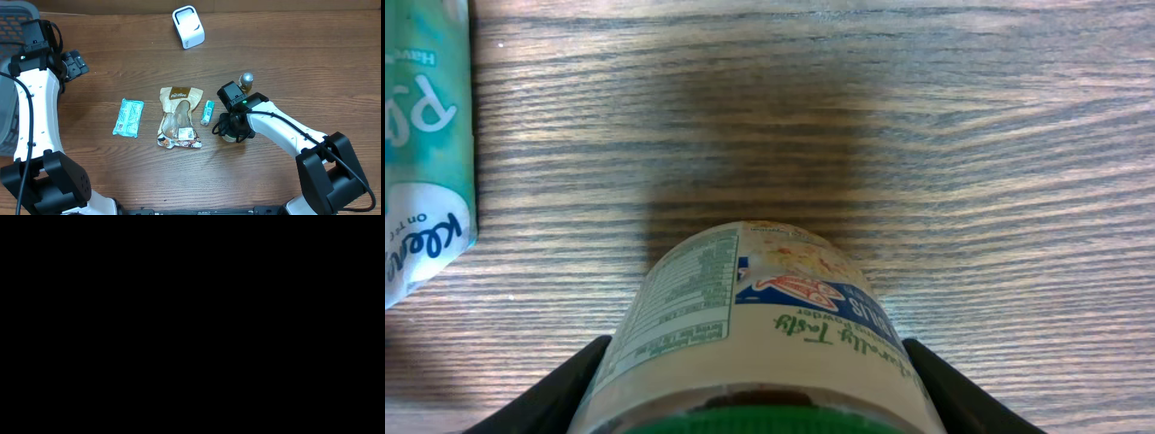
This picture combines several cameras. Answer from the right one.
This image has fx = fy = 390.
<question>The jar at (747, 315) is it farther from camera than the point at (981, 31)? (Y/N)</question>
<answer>N</answer>
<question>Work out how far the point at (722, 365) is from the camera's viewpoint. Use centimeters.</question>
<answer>5.4 centimeters.</answer>
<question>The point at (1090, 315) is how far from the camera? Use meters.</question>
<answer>I'd estimate 0.111 meters.</answer>
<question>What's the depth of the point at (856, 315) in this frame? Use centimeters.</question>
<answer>It's 6.9 centimeters away.</answer>
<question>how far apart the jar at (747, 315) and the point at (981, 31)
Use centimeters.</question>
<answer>Estimated: 8.1 centimeters.</answer>
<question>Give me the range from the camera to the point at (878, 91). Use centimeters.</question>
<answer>Approximately 9.3 centimeters.</answer>
